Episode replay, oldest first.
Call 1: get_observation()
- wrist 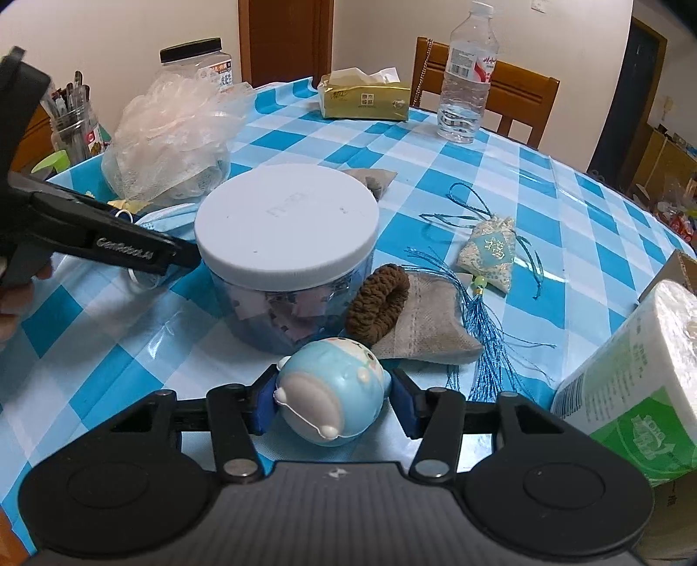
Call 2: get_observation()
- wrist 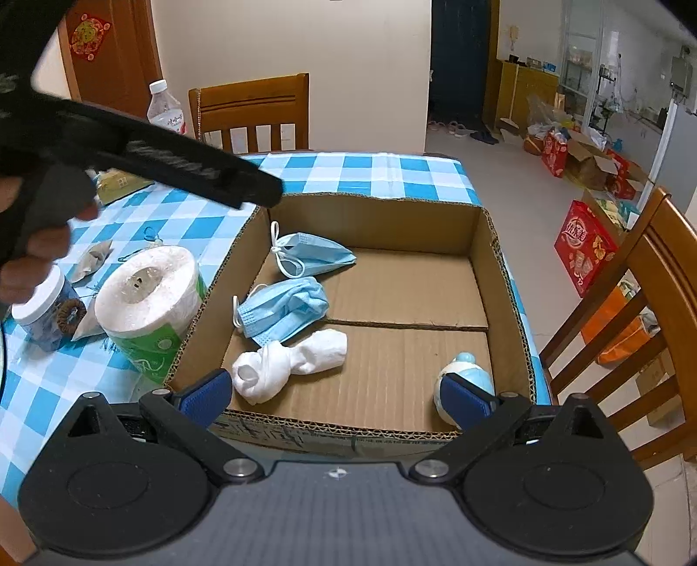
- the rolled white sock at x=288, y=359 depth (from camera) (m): 0.246
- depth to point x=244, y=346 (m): 0.285
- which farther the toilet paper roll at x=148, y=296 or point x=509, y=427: toilet paper roll at x=148, y=296
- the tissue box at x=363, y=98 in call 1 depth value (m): 0.411
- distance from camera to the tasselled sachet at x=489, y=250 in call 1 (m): 0.223
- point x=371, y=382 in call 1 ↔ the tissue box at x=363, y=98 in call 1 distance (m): 0.436
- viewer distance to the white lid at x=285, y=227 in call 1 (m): 0.150
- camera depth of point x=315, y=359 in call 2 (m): 0.254
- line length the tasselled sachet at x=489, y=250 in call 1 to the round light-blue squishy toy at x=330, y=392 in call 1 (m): 0.173
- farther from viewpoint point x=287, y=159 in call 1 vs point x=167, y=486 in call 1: point x=287, y=159 in call 1
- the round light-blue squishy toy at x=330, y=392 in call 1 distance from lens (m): 0.116
